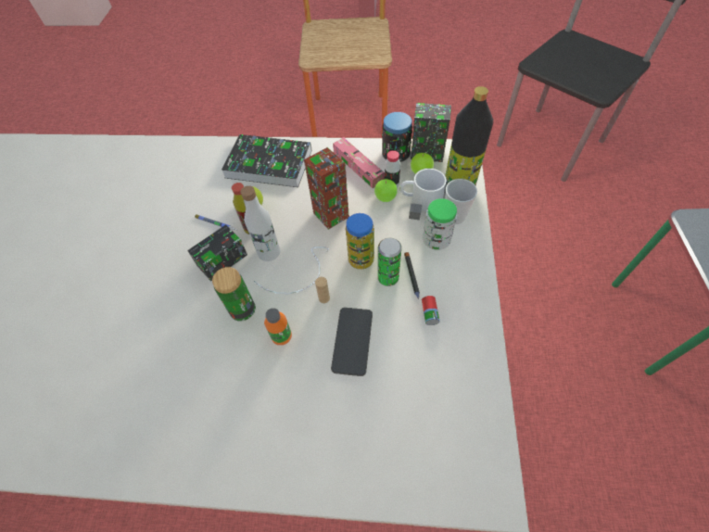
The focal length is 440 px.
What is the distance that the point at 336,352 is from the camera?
0.973m

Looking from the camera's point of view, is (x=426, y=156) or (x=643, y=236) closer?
(x=426, y=156)

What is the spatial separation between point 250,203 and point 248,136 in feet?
1.540

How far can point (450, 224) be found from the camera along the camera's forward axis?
1040 mm

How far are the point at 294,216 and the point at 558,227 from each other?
1397 millimetres

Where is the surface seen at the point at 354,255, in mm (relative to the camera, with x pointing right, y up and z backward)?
(0, 25, -1048)

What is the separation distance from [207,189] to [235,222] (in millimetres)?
165

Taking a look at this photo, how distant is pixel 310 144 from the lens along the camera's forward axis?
1312 mm

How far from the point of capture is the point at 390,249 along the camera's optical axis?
967mm

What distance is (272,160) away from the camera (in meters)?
1.279

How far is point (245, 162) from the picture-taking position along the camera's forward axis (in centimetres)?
127.9

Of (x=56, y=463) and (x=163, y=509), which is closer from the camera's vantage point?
(x=56, y=463)

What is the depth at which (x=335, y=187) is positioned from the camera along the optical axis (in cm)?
106.7

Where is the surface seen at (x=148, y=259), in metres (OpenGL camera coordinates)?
(-0.540, 0.018, -1.143)

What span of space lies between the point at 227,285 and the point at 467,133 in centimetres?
64.7

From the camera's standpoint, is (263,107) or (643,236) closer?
(643,236)

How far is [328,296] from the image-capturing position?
1036 millimetres
